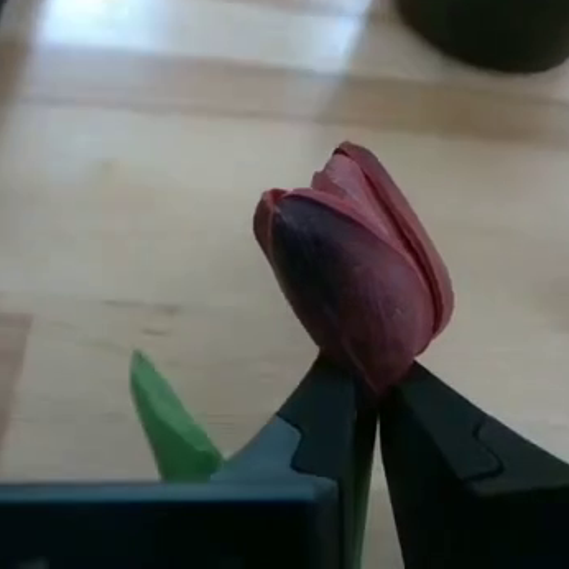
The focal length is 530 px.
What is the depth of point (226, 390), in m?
0.145
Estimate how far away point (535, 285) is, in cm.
17.1
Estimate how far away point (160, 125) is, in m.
0.173
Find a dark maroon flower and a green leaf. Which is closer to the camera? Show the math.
Dark maroon flower: at (359, 290), depth ≈ 8.6 cm
Green leaf: at (170, 425), depth ≈ 13.4 cm
Depths: 8.6 < 13.4
Closer: dark maroon flower
